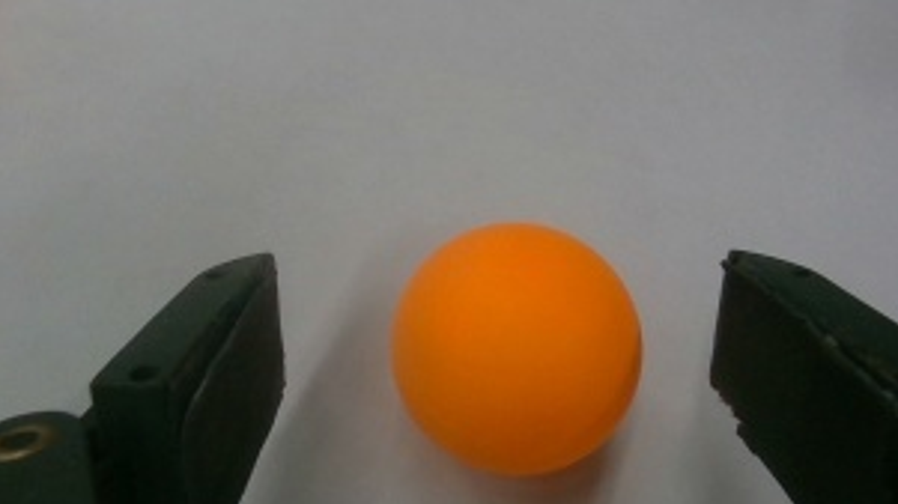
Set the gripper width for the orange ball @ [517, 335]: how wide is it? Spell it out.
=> Four centimetres.
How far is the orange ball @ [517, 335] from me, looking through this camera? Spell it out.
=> Nine centimetres.
